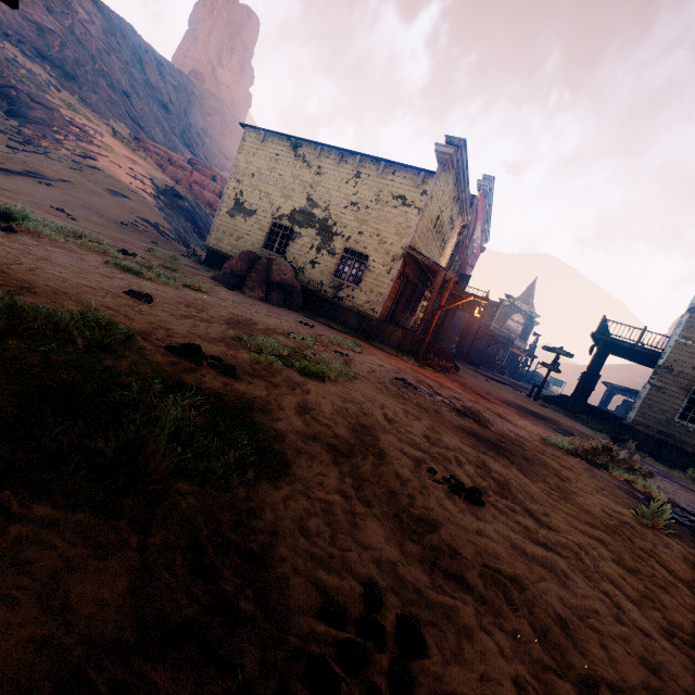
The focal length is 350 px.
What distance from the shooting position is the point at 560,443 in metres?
8.09

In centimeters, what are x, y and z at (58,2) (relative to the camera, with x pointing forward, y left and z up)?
(3809, 3172, 3780)

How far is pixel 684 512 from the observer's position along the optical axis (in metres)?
6.42

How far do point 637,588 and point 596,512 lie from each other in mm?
1704

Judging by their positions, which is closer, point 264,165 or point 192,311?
point 192,311

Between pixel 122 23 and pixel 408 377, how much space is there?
70.4 metres

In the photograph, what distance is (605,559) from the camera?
121 inches

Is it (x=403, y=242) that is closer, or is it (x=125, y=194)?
(x=403, y=242)

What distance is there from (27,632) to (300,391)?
321 cm

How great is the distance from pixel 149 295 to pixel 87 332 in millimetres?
3433

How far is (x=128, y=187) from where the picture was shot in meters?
23.8

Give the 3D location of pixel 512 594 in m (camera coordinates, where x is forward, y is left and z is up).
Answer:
(2.07, -0.98, -1.47)

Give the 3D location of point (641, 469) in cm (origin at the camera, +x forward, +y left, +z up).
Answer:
(738, -624, -259)

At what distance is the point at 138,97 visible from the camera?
45812 mm

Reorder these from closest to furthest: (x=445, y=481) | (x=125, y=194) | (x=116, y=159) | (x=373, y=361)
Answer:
(x=445, y=481) < (x=373, y=361) < (x=125, y=194) < (x=116, y=159)

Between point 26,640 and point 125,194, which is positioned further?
point 125,194

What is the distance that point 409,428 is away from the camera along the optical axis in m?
4.50

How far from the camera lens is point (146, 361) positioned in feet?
10.2

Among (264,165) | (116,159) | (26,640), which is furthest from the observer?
(116,159)

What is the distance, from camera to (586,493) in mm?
4938

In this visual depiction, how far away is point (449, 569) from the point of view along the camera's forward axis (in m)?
2.08

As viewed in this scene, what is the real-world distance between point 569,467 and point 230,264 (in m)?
12.0

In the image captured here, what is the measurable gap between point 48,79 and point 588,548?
46.6m
